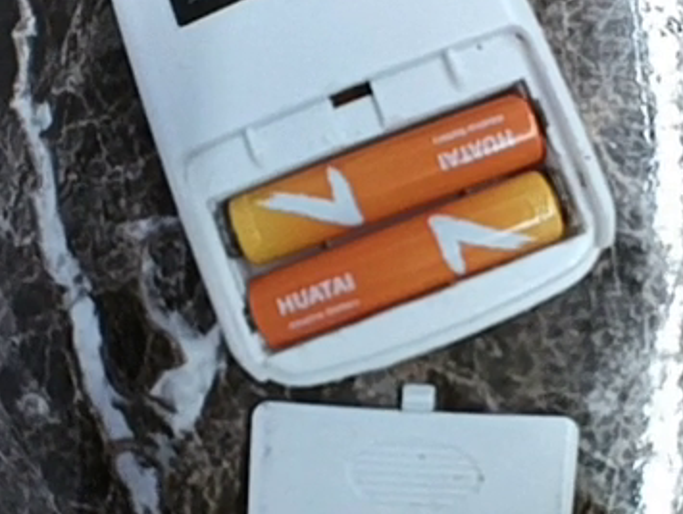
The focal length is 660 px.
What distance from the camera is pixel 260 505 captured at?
0.311 ft

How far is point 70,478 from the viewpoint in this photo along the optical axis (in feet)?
0.340

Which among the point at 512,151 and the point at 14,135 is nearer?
the point at 512,151

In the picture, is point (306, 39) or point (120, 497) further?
point (120, 497)

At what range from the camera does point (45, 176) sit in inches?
4.08

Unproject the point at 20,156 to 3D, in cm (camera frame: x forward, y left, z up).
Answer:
(10.4, 5.6, 1.7)

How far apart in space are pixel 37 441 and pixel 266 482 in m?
0.043

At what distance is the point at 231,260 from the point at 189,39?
30 mm

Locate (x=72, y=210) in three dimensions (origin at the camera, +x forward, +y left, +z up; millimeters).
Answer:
(103, 45, 7)

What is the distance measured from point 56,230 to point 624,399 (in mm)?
96

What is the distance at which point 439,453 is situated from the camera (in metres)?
0.093

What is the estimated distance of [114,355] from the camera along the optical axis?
0.103 metres

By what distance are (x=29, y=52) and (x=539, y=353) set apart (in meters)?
0.099

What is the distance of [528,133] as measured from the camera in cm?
8.2

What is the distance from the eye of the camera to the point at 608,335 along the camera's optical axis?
0.095m

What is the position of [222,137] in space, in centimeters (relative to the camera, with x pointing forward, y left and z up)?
(8.3, 1.5, 1.5)

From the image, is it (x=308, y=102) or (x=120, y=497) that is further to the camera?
(x=120, y=497)

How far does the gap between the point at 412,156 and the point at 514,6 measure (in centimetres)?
2.4

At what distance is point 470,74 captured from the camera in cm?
8.1

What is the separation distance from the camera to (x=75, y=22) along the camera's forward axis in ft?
0.338
